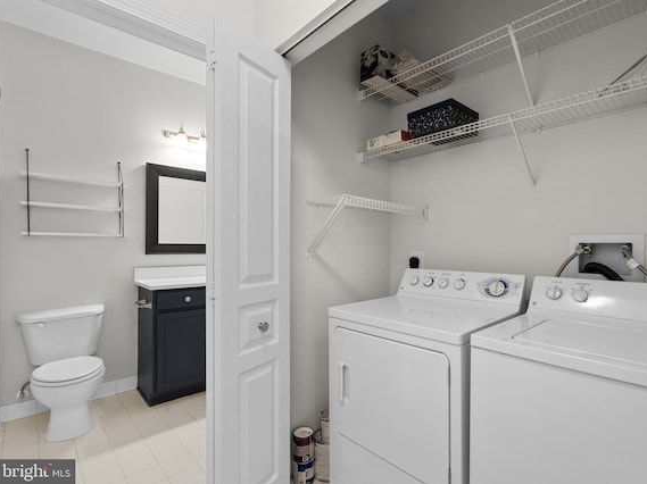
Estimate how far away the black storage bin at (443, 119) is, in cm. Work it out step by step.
Endpoints: (407, 131), (479, 114)
Physical span ≈ 39.3 cm
Apparent span = sqrt((479 - 407)^2 + (131 - 114)^2) = 74 px
Focal length ≈ 330 px
Distance from the camera = focal length * physical span / apparent span = 330 * 39.3 / 74 = 175.3 cm
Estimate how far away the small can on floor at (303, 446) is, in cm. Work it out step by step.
Endpoints: (303, 426), (303, 461)
Physical span ≈ 18.2 cm
Apparent span = 461 - 426 = 35 px
Distance from the camera = focal length * physical span / apparent span = 330 * 18.2 / 35 = 171.6 cm
